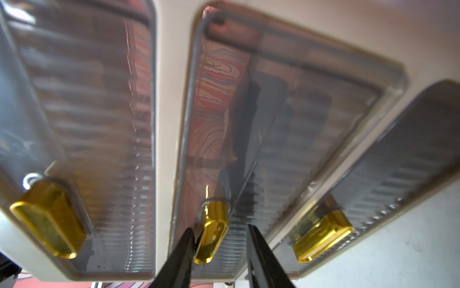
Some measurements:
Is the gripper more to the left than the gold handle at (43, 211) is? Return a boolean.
False

